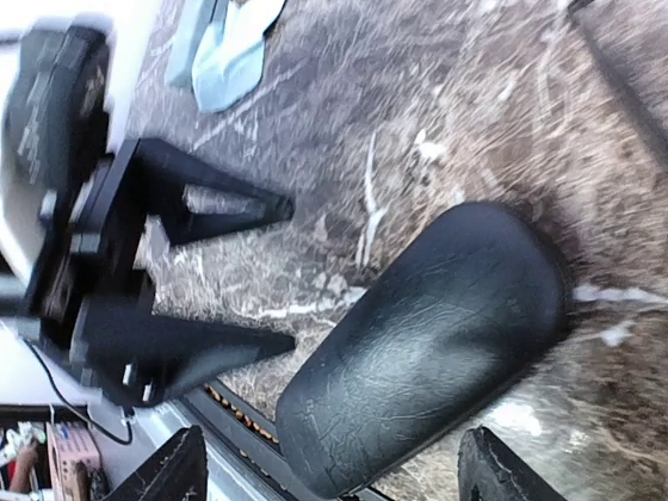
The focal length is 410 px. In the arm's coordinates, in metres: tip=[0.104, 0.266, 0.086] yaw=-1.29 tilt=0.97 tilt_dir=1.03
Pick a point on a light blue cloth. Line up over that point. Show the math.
Light blue cloth: pixel (227, 70)
Spot straight below the gripper: (432, 417)
Gap right in the picture ≈ -0.209 m
Gap up in the picture ≈ 0.256 m
Picture right, in the arm's axes = (cos(yaw), sin(yaw)) = (cos(-1.29), sin(-1.29)) = (0.277, -0.961)
Picture up, in the arm's axes = (-sin(yaw), cos(yaw)) = (0.961, 0.277)
Move = gap right × picture right + gap up × picture up = -0.209 × (0.277, -0.961) + 0.256 × (0.961, 0.277) = (0.188, 0.272) m
New position = tip + move = (0.104, 0.266) + (0.188, 0.272) = (0.292, 0.538) m
Length of the move = √(0.188² + 0.272²) = 0.331 m
Lined up before moving (within 0.02 m)? 0.331 ≥ 0.02, so no
